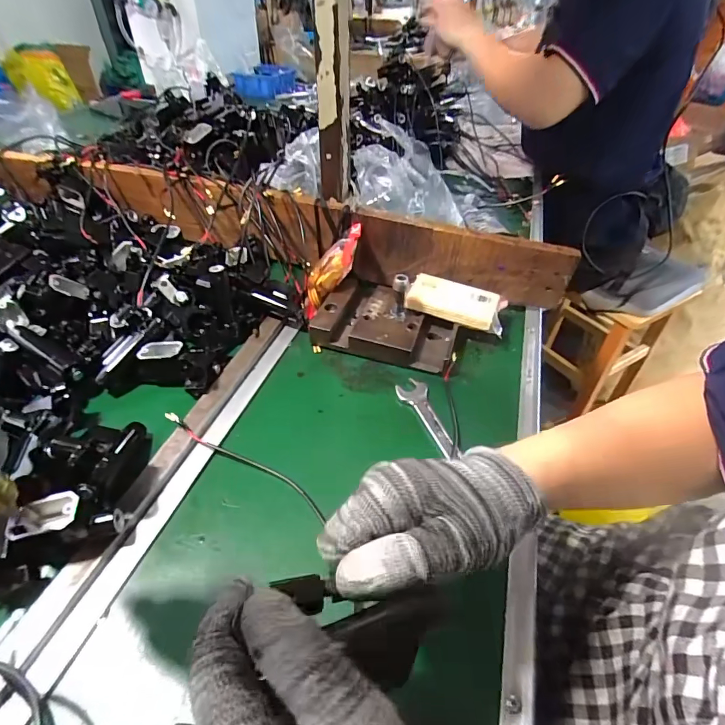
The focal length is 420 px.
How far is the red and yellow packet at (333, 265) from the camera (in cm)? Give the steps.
Edges: (359, 223), (307, 320)
Physical span ≈ 12.8 cm
Span in pixels = sqrt((359 - 307)^2 + (320 - 223)^2) = 110 px
Distance from the camera = focal length * physical span / span in pixels = 420 * 12.8 / 110 = 48.9 cm
